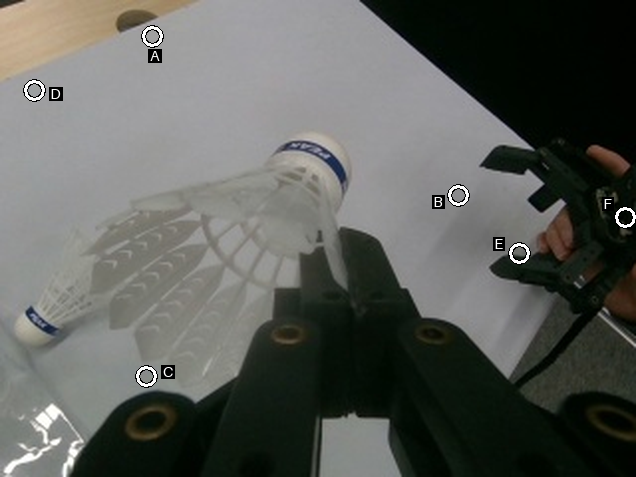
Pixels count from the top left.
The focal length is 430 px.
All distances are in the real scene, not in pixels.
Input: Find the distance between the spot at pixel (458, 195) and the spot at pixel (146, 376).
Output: Straight line: 0.347 metres.
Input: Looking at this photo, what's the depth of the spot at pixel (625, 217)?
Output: I'd estimate 0.327 metres.
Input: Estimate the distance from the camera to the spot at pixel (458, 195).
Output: Somewhere near 0.464 metres.
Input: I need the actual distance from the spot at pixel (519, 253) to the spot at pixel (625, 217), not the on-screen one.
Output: Around 0.134 metres, point to point.
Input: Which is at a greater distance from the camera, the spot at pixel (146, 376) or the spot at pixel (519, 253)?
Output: Looks like the spot at pixel (519, 253).
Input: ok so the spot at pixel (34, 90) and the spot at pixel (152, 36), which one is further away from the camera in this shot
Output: The spot at pixel (152, 36) is further away.
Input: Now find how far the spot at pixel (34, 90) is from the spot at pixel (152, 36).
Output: approx 0.129 metres
